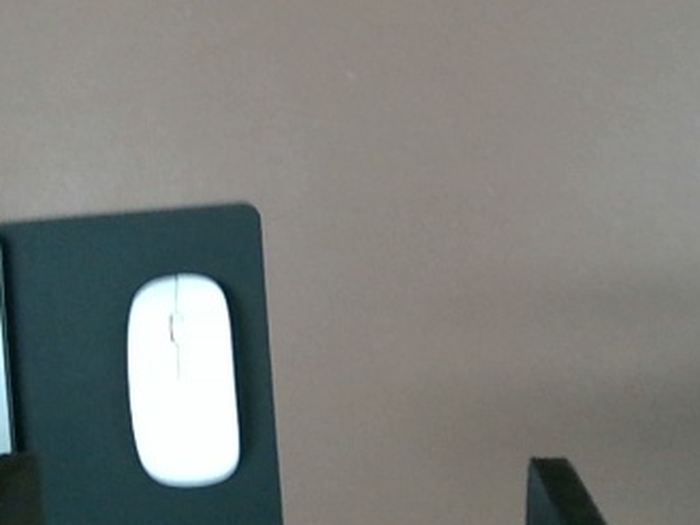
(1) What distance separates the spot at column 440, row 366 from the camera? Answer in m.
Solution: 0.471 m
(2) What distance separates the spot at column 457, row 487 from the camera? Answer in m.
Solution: 0.472 m
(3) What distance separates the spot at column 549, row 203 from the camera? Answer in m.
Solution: 0.468 m
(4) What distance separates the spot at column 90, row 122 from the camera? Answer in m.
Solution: 0.473 m
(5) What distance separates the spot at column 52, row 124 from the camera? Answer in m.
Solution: 0.473 m
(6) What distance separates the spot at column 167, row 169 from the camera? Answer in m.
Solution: 0.472 m
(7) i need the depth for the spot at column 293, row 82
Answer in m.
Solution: 0.470 m
